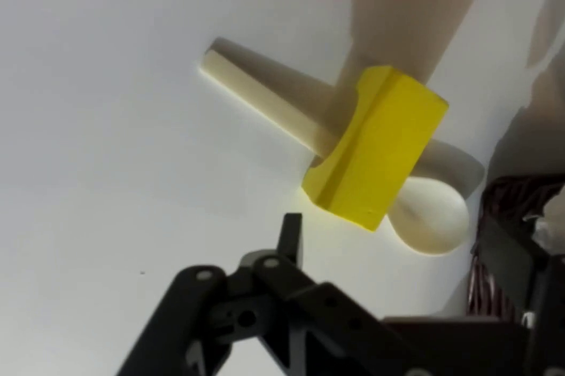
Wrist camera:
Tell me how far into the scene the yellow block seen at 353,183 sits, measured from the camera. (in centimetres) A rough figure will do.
16 cm.
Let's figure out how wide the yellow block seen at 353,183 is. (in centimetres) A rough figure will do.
3 cm.
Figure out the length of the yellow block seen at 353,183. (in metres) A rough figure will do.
0.06 m.
